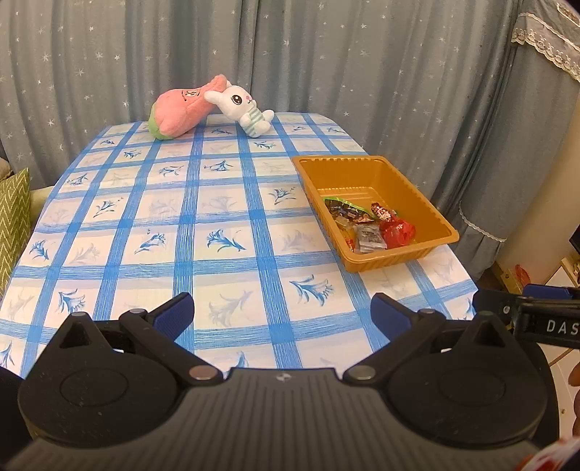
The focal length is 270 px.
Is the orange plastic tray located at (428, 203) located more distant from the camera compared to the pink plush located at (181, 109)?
No
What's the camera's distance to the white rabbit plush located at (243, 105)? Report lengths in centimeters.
The white rabbit plush located at (243, 105) sits about 63.9 cm away.
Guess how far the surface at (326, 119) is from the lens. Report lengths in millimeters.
The surface at (326, 119) sits about 885 mm away.
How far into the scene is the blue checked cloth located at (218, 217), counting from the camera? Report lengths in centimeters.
Around 45.9 cm.
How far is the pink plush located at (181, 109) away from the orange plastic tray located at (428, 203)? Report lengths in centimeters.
61.1 cm or so.
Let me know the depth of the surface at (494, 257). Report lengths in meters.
1.207 m or so.
